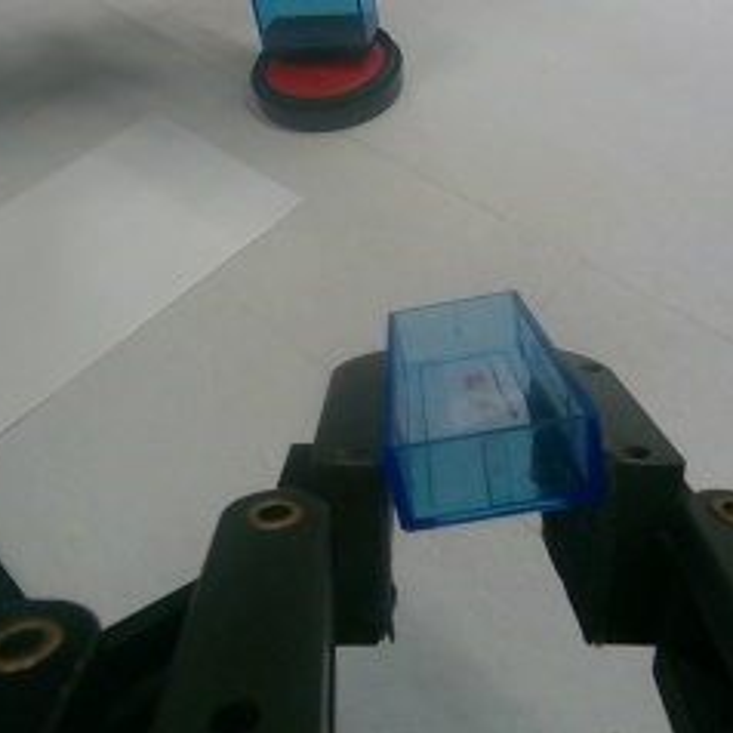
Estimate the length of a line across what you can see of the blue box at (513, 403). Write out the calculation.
Real size ≈ 2.4 cm
Endpoints: (387, 421), (585, 393)
Size in pixels = √((585 - 387)² + (421 - 393)²) = 200 px
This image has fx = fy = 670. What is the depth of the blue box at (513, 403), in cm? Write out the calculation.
Depth = focal length × real size / size in pixels = 670 × 2.4 / 200 = 8.0 cm
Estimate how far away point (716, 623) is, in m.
0.060
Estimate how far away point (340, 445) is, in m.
0.080
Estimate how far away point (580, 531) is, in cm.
8.2
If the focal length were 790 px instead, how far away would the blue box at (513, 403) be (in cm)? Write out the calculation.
Depth = focal length × real size / size in pixels = 790 × 2.4 / 200 = 9.5 cm
